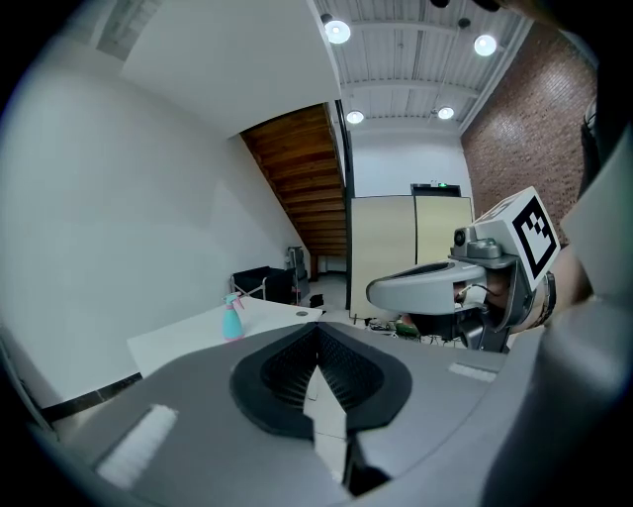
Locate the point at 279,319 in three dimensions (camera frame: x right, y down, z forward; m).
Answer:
(-0.186, 0.352, 0.709)

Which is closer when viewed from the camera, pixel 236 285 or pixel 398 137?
pixel 236 285

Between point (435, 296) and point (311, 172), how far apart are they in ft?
7.48

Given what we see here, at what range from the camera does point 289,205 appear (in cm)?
274.7

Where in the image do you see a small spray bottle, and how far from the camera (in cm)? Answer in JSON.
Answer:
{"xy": [232, 320], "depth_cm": 51.0}

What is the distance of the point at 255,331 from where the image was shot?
58.6 cm

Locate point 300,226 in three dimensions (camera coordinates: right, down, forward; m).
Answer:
(-0.337, -0.511, 3.144)

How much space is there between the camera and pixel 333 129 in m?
1.51

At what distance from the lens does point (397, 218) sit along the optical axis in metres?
1.77

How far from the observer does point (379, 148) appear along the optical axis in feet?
14.02

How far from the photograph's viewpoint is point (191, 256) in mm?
1161

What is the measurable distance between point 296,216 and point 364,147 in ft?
12.58

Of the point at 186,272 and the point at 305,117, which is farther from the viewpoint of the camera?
the point at 305,117

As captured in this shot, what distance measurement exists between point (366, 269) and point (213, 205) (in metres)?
2.00

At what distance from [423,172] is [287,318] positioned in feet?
18.30

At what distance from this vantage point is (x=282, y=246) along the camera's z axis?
271.8cm

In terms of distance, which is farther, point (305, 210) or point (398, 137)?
point (398, 137)

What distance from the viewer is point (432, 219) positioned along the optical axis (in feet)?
5.30
